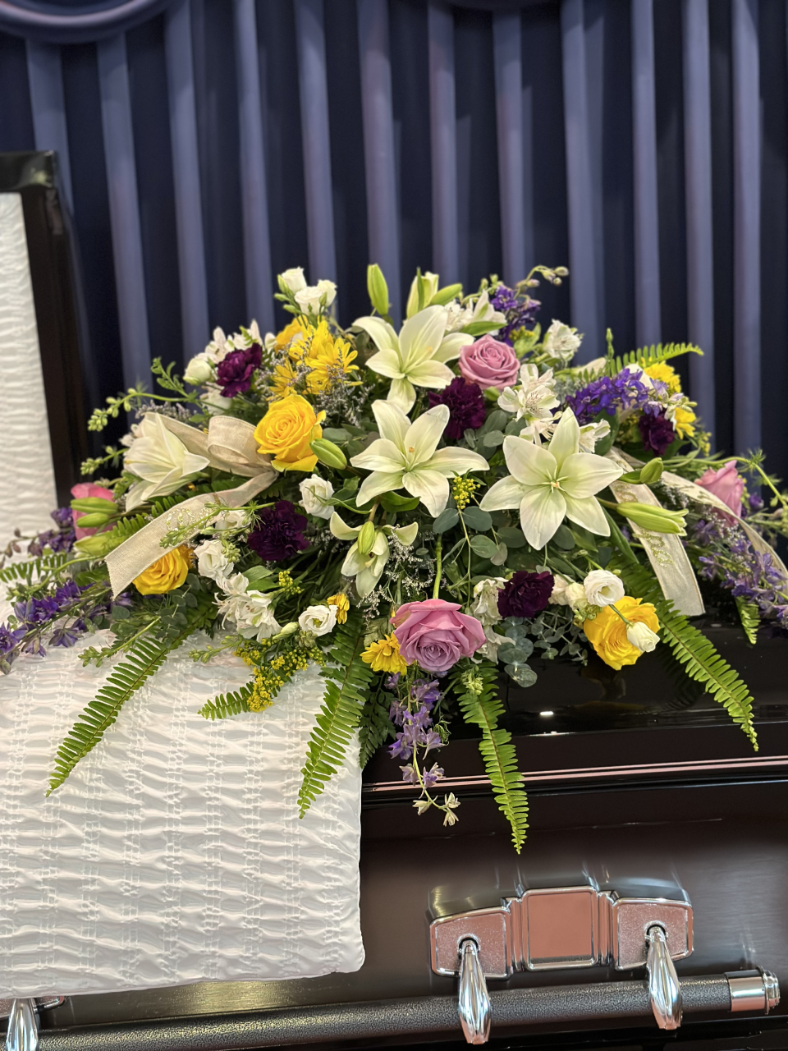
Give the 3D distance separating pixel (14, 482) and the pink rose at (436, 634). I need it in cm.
Looks like 110.4cm.
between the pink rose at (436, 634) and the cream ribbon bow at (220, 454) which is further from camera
The cream ribbon bow, it's more distant.
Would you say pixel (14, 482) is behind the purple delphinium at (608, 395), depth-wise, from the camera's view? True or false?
true
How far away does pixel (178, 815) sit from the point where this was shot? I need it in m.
Roughly 1.302m from the viewpoint.
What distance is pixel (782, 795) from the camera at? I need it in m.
Looks like 1.421m.
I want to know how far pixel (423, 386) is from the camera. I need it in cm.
150.0cm.
